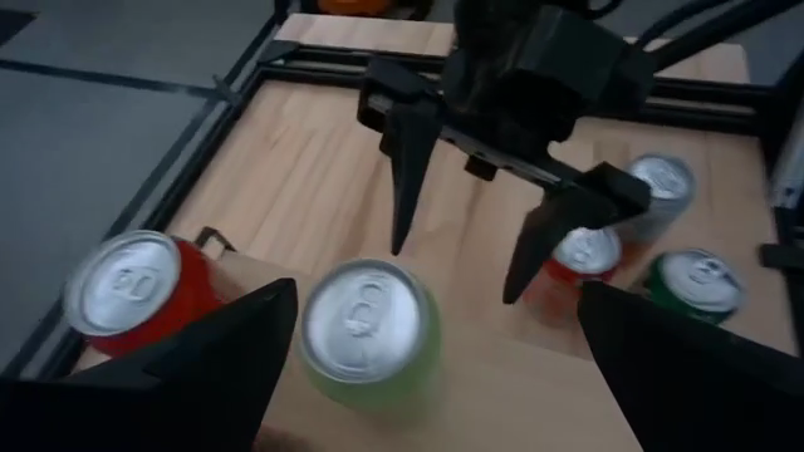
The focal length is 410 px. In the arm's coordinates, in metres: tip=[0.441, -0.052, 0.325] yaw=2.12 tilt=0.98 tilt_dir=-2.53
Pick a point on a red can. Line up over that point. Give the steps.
Red can: pixel (138, 293)
Going straight down, the gripper lands at: (446, 424)
Error right in the picture ≈ -0.138 m
Error up in the picture ≈ 0.035 m
Picture right, in the arm's axes = (cos(yaw), sin(yaw)) = (cos(2.12), sin(2.12)) = (-0.522, 0.853)
Picture up, in the arm's axes = (-sin(yaw), cos(yaw)) = (-0.853, -0.522)
Move = error right × picture right + error up × picture up = -0.138 × (-0.522, 0.853) + 0.035 × (-0.853, -0.522) = (0.042, -0.136) m
Target = tip + move = (0.441, -0.052) + (0.042, -0.136) = (0.483, -0.188) m
Length of the move = √(0.042² + (-0.136)²) = 0.142 m
Already lined up (within 0.02 m)? 0.142 ≥ 0.02, so no
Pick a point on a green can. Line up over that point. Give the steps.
Green can: pixel (687, 283)
Going straight down, the gripper lands at: (446, 424)
Error right in the picture ≈ 0.187 m
Error up in the picture ≈ 0.097 m
Picture right, in the arm's axes = (cos(yaw), sin(yaw)) = (cos(2.12), sin(2.12)) = (-0.522, 0.853)
Picture up, in the arm's axes = (-sin(yaw), cos(yaw)) = (-0.853, -0.522)
Move = error right × picture right + error up × picture up = 0.187 × (-0.522, 0.853) + 0.097 × (-0.853, -0.522) = (-0.180, 0.109) m
Target = tip + move = (0.441, -0.052) + (-0.180, 0.109) = (0.261, 0.057) m
Length of the move = √((-0.180)² + 0.109²) = 0.210 m
Already lined up (within 0.02 m)? 0.210 ≥ 0.02, so no
